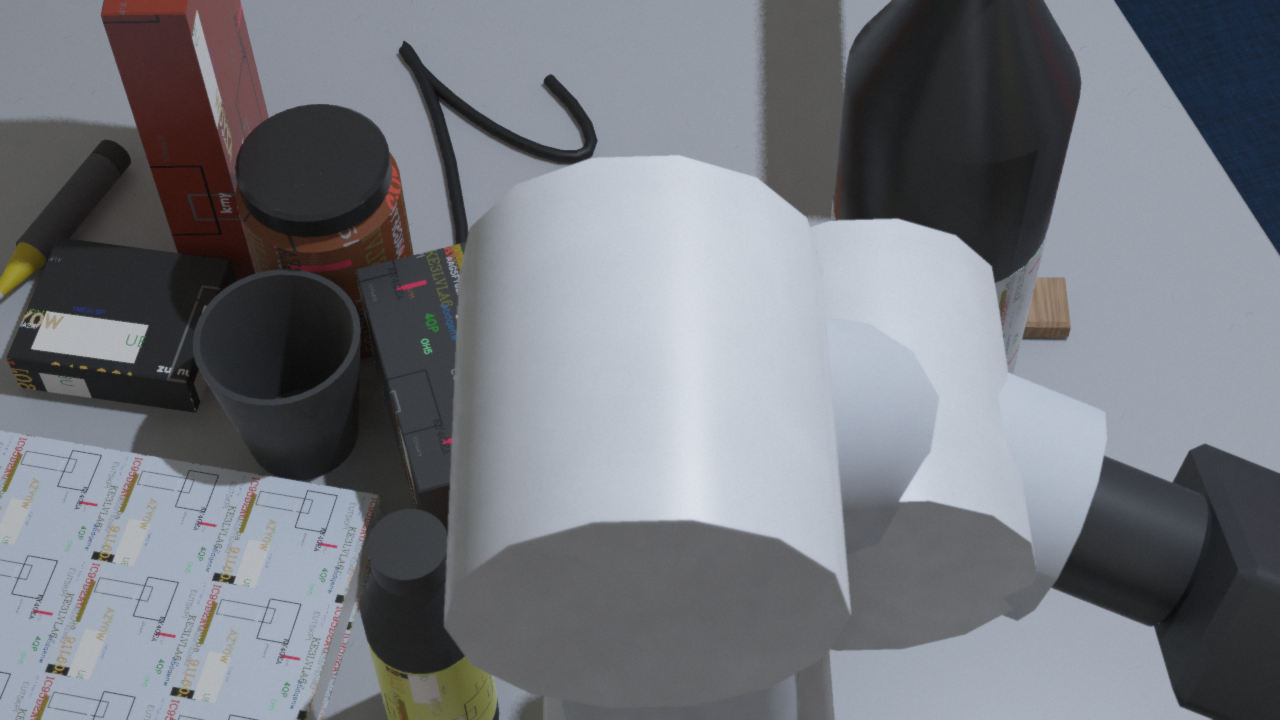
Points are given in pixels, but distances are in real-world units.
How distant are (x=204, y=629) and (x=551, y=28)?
1.314ft

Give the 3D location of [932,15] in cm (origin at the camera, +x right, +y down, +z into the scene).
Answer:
(10.4, -12.3, 72.6)

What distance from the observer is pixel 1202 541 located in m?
0.68

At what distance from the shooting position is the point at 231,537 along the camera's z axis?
89.6cm

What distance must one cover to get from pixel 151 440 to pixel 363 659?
0.16 m

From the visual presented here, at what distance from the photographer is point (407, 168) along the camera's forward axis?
1.05m

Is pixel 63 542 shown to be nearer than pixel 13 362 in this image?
Yes

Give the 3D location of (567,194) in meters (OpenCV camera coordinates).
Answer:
(-0.019, -0.043, 0.533)

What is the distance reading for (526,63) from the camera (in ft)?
3.58

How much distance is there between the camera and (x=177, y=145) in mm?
928

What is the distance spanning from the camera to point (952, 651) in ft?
2.92

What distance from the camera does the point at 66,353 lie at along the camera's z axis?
3.127 feet

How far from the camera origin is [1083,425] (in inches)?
26.58

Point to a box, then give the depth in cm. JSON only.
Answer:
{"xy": [117, 324], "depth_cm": 96.2}

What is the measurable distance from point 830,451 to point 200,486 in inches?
18.05

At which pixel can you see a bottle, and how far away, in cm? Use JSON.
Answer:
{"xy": [415, 626], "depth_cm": 76.7}

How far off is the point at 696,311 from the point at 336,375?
39.9 centimetres

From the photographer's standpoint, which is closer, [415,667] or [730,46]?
[415,667]

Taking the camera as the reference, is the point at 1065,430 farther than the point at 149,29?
No
